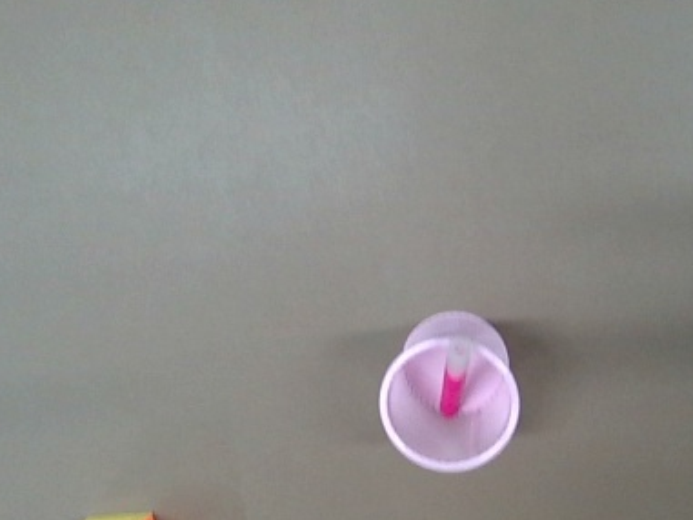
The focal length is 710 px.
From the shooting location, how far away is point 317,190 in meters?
0.539

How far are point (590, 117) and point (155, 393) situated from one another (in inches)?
15.78

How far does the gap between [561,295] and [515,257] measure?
45mm

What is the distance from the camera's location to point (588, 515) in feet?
1.747

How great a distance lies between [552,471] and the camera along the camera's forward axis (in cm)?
53.4

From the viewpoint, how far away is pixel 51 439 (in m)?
0.609

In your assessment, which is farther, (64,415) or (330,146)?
(64,415)

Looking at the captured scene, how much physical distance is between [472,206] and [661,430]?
226 mm

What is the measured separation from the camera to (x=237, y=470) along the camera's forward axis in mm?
583

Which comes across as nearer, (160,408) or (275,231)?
(275,231)

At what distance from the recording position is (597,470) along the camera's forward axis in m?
0.527

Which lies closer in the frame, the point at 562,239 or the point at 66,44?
the point at 562,239

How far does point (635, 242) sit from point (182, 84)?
35.3 cm

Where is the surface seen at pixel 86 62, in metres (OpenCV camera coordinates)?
(-0.191, -0.145, 0.558)

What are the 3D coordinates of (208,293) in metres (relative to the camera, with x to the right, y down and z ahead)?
(-0.107, 0.027, 0.566)

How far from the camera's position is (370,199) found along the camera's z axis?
533 mm

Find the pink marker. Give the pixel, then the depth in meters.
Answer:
(451,382), 0.463 meters

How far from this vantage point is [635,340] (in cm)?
51.0
